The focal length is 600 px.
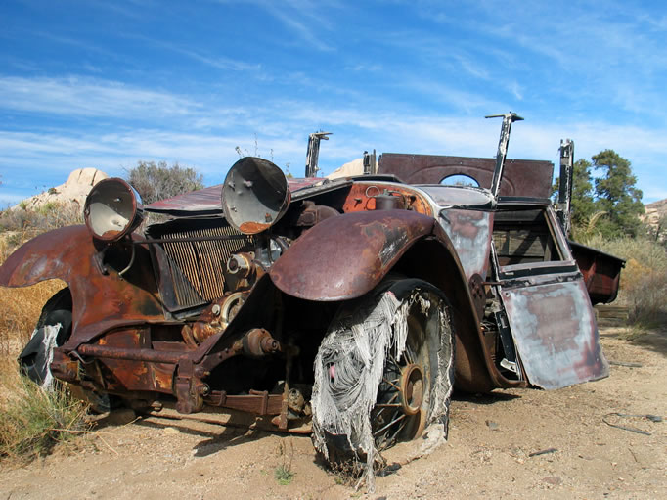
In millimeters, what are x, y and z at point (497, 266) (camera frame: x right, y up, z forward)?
(1131, -115, 4121)

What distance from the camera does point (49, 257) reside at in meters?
3.57

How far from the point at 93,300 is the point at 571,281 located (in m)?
3.35

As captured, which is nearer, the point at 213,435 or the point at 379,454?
the point at 379,454

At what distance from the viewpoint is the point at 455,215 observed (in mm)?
3834

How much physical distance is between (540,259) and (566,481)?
3.51 meters

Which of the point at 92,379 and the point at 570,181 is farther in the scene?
the point at 570,181

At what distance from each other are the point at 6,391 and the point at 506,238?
4.60m

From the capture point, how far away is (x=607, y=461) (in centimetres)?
308

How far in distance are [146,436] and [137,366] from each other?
622 mm

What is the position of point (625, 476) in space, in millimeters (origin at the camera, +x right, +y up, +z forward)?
(1396, -1081, 2855)

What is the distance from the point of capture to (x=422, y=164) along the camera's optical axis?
603cm

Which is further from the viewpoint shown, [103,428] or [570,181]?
[570,181]

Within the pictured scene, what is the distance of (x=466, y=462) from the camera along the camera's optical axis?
9.75 feet

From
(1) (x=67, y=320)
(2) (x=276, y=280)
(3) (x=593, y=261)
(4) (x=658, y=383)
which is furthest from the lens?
(3) (x=593, y=261)

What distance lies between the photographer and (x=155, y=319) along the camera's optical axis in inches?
143

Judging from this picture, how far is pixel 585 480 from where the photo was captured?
2.79 metres

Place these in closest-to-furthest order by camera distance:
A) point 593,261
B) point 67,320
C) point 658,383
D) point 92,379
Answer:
1. point 92,379
2. point 67,320
3. point 658,383
4. point 593,261

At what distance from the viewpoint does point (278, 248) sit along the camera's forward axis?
11.3 ft

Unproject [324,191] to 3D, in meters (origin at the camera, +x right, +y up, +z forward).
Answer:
(-0.06, 0.37, 3.75)

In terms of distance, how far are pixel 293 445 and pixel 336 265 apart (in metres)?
1.19

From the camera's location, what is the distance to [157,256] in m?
3.82

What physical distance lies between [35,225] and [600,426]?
38.3 ft
